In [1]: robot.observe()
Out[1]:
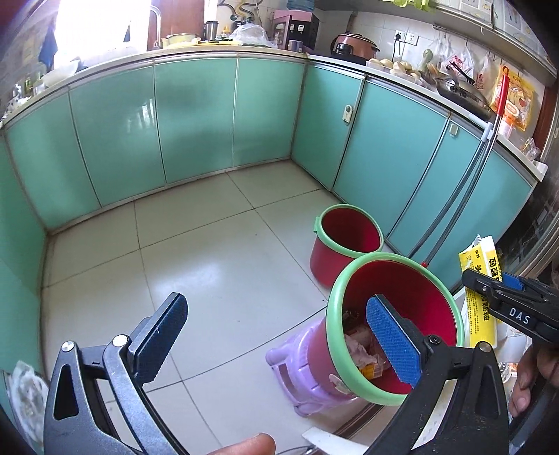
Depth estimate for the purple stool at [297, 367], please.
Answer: 0.406 metres.
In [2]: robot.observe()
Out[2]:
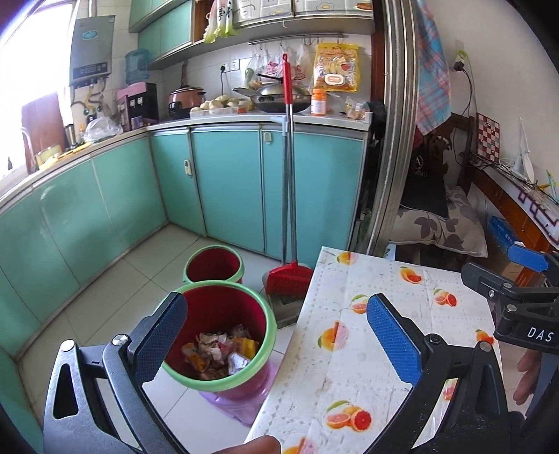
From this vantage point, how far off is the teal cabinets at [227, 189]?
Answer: 1.061 metres.
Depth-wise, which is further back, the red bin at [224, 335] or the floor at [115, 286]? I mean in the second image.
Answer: The floor.
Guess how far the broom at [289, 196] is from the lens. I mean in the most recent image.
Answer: 0.780 metres.
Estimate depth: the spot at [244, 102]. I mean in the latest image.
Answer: 1.029 metres.
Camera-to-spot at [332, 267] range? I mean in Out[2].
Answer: 0.527 metres.
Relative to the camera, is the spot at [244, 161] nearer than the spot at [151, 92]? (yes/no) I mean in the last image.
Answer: Yes.
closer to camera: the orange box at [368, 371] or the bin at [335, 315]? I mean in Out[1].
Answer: The bin.
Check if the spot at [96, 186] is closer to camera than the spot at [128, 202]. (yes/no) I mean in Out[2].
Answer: Yes.
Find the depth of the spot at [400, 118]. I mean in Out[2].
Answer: 0.394 metres.
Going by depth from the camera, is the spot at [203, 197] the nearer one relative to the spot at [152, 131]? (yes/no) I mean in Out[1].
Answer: No.
